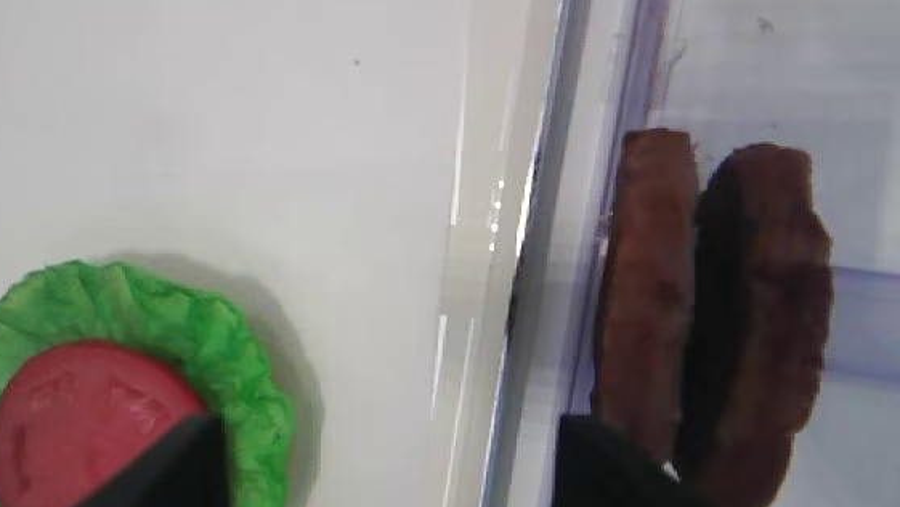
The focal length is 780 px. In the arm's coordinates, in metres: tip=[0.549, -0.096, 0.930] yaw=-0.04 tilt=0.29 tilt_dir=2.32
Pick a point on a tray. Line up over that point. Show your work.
Tray: pixel (182, 113)
Spot straight below the gripper: (474, 310)
Error right in the picture ≈ -0.102 m
Error up in the picture ≈ 0.063 m
Picture right, in the arm's axes = (cos(yaw), sin(yaw)) = (cos(-0.04), sin(-0.04)) = (0.999, -0.040)
Picture up, in the arm's axes = (-sin(yaw), cos(yaw)) = (0.040, 0.999)
Move = error right · picture right + error up · picture up = -0.102 · (0.999, -0.040) + 0.063 · (0.040, 0.999) = (-0.099, 0.067) m
New position = tip + move = (0.549, -0.096) + (-0.099, 0.067) = (0.450, -0.029) m
Length of the move = √((-0.099)² + 0.067²) = 0.120 m
Lined up to begin with (within 0.02 m)? 0.120 ≥ 0.02, so no
